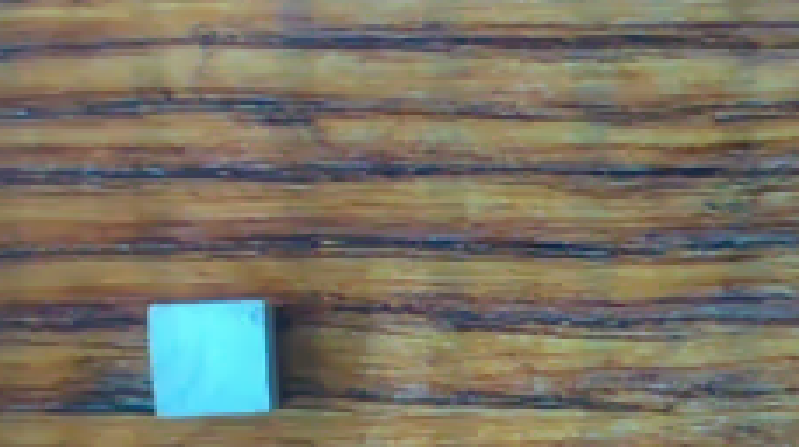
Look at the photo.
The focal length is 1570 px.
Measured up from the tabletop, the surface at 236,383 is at 0.9in.
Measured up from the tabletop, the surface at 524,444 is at 0.0in.
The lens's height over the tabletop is 16.7in.
